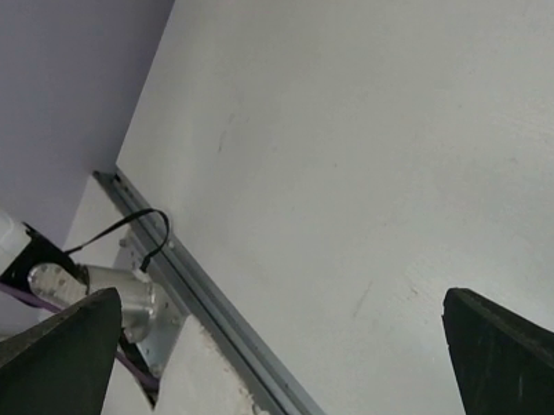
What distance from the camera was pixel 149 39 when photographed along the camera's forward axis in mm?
797

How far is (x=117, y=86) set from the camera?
0.805 meters

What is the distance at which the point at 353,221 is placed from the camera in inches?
16.06

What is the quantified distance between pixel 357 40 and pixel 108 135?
19.85 inches

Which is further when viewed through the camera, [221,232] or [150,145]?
[150,145]

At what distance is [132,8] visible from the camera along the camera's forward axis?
0.769 meters

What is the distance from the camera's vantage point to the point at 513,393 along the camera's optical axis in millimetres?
102

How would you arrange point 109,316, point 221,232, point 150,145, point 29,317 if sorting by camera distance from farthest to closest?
point 29,317 > point 150,145 > point 221,232 > point 109,316

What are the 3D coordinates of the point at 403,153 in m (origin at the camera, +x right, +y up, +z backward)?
(0.089, 0.038, -0.383)

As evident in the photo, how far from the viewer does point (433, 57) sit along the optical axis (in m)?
0.379

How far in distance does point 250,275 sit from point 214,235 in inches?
3.12

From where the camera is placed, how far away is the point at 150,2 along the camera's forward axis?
0.777 meters

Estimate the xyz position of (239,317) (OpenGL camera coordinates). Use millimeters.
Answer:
(-35, -101, -497)

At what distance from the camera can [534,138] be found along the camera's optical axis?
0.310 m

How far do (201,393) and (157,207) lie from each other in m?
0.248

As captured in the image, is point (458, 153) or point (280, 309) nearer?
point (458, 153)

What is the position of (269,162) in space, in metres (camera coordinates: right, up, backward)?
(-0.007, 0.042, -0.506)

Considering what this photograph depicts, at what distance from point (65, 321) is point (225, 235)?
1.393ft

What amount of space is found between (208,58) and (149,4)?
0.668 feet

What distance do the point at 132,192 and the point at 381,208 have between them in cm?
44.3

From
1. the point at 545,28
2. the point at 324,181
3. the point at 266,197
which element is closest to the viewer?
the point at 545,28

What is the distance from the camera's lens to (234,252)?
20.48 inches

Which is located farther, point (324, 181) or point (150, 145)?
point (150, 145)
